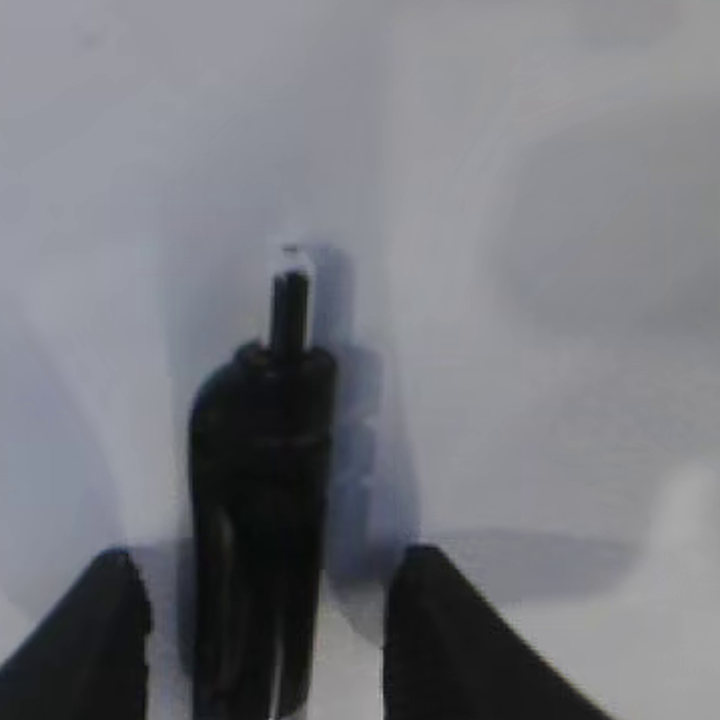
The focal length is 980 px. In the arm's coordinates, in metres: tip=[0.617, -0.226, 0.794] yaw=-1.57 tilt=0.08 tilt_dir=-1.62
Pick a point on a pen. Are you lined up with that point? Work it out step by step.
Pen: pixel (261, 414)
Going straight down, the gripper lands at: (259, 577)
Gap right in the image: about -0.001 m
Gap up in the image: about 0.026 m
Image right, in the arm's axes = (cos(yaw), sin(yaw)) = (cos(-1.57), sin(-1.57)) = (0.001, -1.000)
Image up, in the arm's axes = (-sin(yaw), cos(yaw)) = (1.000, 0.001)
Move = gap right * image right + gap up * image up = -0.001 * (0.001, -1.000) + 0.026 * (1.000, 0.001) = (0.026, 0.001) m
Goal = tip + move = (0.617, -0.226) + (0.026, 0.001) = (0.643, -0.225) m
Length of the move = sqrt(0.026^2 + 0.001^2) = 0.026 m
Lined up (within 0.02 m)? 0.026 >= 0.02, so no
